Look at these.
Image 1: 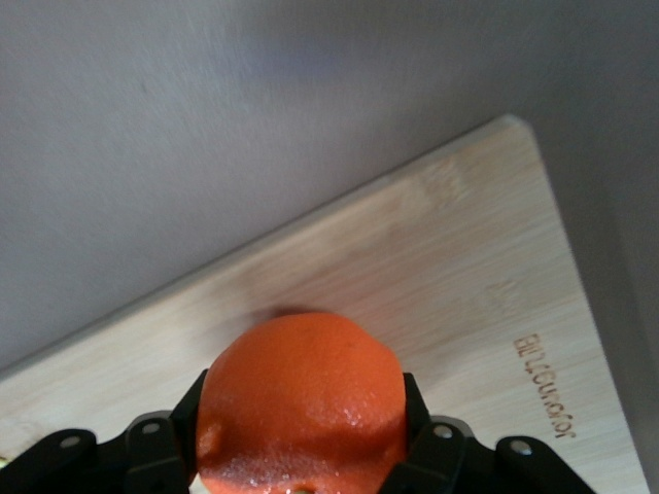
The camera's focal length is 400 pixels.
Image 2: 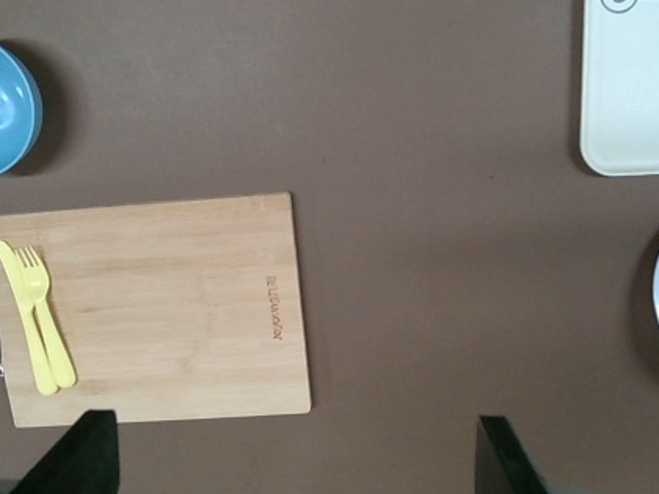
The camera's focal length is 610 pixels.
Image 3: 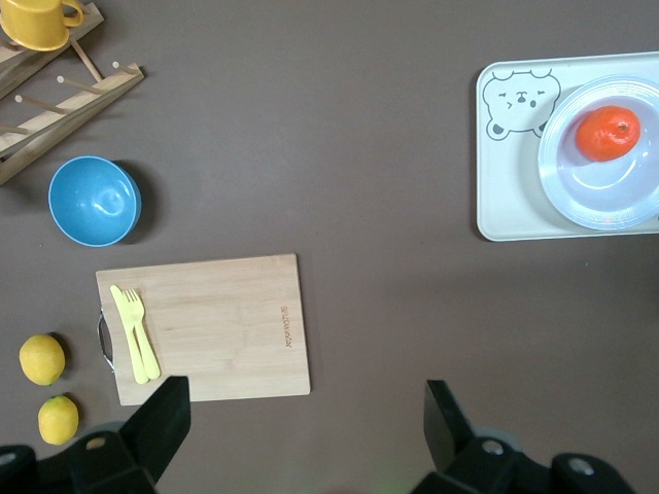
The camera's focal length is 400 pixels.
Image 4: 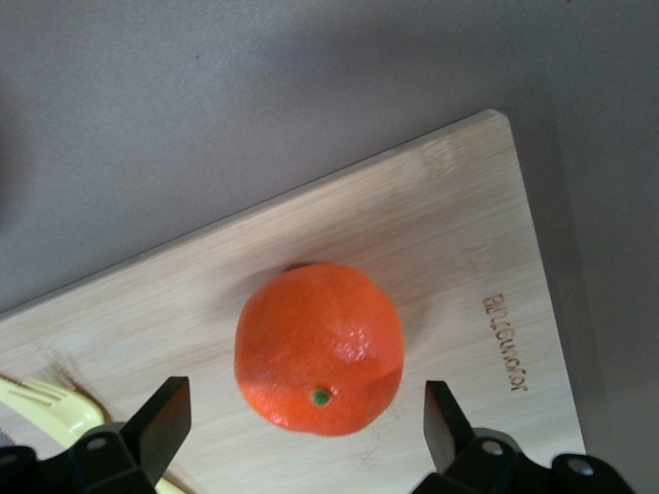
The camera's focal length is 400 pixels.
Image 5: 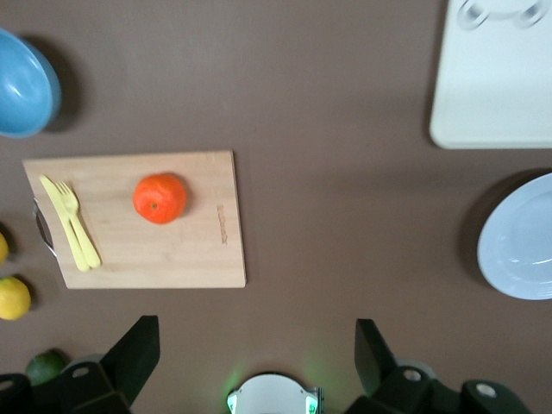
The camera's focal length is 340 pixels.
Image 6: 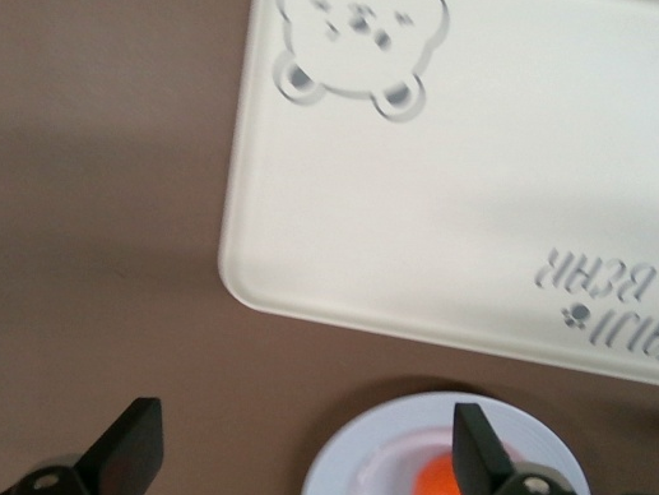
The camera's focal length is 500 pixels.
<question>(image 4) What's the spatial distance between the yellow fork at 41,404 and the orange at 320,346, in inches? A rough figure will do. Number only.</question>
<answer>8</answer>
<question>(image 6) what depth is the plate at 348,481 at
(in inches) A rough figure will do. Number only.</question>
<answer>15</answer>
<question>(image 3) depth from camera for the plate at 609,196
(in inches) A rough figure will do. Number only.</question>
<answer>24</answer>
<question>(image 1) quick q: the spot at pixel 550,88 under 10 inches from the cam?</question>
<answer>Yes</answer>
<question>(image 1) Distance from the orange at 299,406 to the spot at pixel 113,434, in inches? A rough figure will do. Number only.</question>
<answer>6</answer>
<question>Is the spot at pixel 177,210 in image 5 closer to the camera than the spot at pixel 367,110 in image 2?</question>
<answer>Yes</answer>
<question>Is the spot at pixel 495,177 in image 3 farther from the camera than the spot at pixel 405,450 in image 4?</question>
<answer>Yes</answer>
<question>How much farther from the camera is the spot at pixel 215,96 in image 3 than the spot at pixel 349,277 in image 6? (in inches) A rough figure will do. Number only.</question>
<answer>9</answer>
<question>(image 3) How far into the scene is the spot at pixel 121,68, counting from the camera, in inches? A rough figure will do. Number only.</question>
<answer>23</answer>
